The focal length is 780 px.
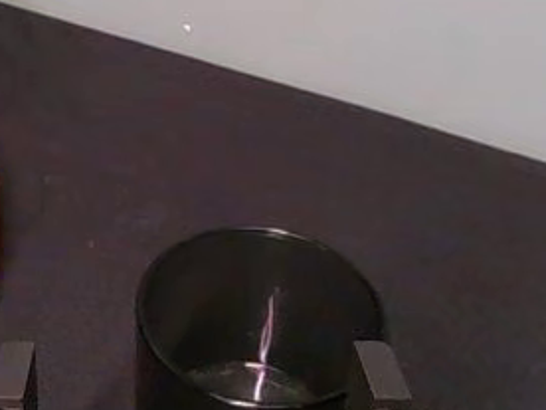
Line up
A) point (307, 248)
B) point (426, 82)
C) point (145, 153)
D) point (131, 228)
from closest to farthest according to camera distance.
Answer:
point (307, 248) < point (131, 228) < point (145, 153) < point (426, 82)

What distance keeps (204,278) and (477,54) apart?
8.17 inches

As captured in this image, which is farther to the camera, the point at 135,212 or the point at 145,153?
the point at 145,153

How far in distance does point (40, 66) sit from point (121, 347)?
0.211 metres

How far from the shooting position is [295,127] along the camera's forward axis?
1.295 feet

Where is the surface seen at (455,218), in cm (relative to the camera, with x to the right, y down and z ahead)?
(7.7, 0.5, 34.8)

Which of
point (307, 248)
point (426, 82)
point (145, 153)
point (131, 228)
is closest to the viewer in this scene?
point (307, 248)

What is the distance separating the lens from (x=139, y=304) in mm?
208

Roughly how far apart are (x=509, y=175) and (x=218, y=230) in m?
0.191

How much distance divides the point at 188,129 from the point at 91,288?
11.8 cm

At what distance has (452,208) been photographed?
1.163ft

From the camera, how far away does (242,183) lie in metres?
0.353

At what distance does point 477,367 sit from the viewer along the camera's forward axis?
283 millimetres

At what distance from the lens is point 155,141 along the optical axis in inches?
14.68

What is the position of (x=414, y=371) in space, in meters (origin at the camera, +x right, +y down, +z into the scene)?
(0.047, 0.056, 0.279)

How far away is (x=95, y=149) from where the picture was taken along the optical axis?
362mm

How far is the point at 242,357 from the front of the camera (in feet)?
0.853

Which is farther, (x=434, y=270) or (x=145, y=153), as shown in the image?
(x=145, y=153)

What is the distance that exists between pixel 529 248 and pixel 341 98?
0.438 ft

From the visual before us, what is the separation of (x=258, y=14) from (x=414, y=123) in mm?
100

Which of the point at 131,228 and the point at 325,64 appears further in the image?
the point at 325,64

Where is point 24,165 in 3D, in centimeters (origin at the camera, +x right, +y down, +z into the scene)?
(-11.4, -1.8, 34.8)

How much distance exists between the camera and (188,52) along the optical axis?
0.449 metres
